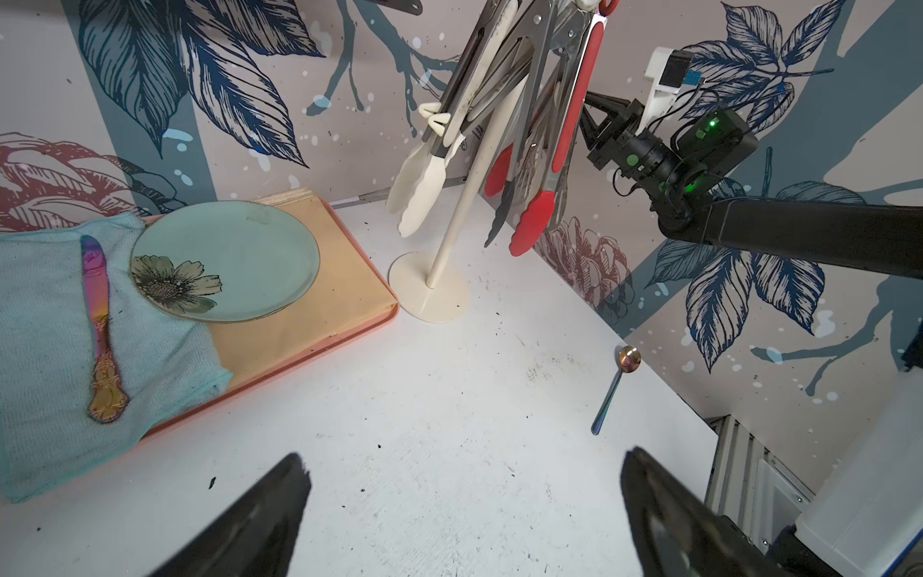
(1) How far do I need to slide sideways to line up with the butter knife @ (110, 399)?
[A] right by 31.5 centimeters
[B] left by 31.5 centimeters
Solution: B
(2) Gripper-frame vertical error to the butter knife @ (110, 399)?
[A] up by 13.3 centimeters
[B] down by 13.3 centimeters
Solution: B
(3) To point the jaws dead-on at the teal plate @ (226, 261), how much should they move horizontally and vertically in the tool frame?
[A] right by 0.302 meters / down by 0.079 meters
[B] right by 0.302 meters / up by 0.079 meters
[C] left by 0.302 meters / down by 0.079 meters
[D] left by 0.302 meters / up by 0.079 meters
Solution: C
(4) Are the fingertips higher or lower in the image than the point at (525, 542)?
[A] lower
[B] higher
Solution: B
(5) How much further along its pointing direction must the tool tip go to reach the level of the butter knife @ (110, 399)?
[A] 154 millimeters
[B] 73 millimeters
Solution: A
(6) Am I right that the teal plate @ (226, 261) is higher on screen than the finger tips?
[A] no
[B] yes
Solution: B
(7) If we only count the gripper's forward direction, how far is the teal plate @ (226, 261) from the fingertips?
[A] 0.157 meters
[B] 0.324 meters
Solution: B
